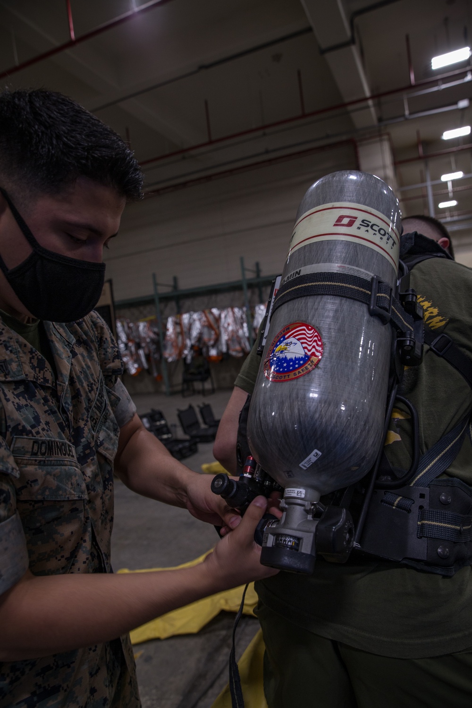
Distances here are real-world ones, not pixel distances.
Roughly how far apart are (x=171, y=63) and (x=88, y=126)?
19.5 ft

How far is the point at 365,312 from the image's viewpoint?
33.4 inches

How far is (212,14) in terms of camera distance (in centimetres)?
514

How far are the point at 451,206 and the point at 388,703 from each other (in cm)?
1206

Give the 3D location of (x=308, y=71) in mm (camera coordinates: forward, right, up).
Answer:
(6422, 1087, 4211)

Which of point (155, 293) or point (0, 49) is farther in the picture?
point (155, 293)

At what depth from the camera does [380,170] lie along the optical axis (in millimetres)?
7176

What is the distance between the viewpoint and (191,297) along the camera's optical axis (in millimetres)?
9258

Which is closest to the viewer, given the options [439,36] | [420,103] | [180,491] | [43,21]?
[180,491]

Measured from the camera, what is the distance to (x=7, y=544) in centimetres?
63

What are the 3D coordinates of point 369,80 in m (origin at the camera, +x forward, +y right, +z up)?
(6.89, 2.14, 4.38)

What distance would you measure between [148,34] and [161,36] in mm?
166

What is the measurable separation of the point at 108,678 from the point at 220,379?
26.5 ft

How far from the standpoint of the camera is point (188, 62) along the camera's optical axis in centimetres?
552

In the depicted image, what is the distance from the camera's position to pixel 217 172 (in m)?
8.77

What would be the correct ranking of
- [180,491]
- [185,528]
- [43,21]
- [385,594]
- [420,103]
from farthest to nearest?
[420,103], [43,21], [185,528], [180,491], [385,594]

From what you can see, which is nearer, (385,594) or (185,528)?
(385,594)

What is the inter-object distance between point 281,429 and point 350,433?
0.39 ft

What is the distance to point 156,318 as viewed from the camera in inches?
360

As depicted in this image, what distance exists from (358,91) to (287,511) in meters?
6.83

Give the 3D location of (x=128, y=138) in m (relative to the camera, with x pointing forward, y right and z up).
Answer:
(7.75, -1.94, 3.88)

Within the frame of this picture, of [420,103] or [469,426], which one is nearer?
[469,426]

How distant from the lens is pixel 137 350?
911 cm
